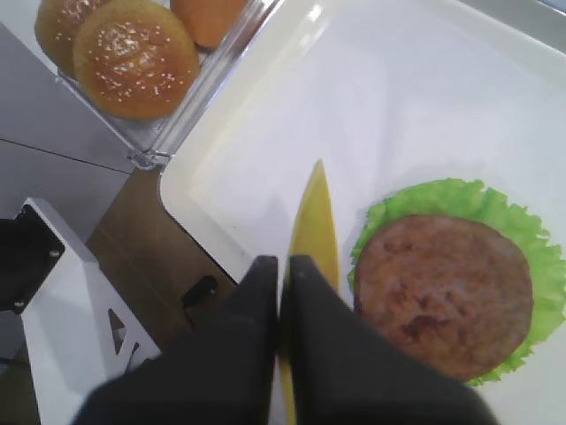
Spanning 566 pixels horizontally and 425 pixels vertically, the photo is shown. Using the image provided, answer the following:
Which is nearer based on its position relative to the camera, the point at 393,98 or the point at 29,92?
the point at 393,98

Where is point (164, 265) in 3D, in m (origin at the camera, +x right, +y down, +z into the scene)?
(-0.369, 0.201, 1.314)

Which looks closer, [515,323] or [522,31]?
[515,323]

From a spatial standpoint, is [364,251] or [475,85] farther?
[475,85]

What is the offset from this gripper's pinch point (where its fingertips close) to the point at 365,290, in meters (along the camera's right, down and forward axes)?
(0.046, 0.027, 0.122)

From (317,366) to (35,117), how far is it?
3.888 feet

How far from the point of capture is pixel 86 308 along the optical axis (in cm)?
46.4

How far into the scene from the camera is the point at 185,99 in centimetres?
31.2

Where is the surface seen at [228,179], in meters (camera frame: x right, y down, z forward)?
(-0.045, -0.016, 0.342)

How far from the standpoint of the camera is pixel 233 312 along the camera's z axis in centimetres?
8.5

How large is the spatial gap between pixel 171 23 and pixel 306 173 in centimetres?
15.5

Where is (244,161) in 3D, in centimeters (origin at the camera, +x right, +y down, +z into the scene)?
(-3.2, -2.9, 33.8)

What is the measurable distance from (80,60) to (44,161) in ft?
3.136

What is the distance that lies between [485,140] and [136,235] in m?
1.255

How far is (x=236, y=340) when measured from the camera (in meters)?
0.073

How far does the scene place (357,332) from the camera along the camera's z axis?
0.077m

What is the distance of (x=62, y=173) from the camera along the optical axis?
1.205 metres

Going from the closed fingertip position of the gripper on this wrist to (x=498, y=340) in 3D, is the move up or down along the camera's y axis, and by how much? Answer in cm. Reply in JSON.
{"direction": "down", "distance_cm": 4.6}

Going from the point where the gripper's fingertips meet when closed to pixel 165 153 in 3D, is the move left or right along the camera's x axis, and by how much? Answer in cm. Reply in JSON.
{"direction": "left", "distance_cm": 9.2}

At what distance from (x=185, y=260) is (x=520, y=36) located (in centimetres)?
114.3

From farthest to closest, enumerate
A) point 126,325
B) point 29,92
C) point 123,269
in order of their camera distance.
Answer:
point 123,269
point 29,92
point 126,325

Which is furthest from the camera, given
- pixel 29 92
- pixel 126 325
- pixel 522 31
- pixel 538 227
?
pixel 29 92

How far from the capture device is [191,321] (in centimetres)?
124.8

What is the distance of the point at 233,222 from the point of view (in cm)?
33.5

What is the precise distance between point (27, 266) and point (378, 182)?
36.3cm

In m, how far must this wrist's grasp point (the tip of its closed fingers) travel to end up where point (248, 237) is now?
0.208

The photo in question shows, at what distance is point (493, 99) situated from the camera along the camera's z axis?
0.273 meters
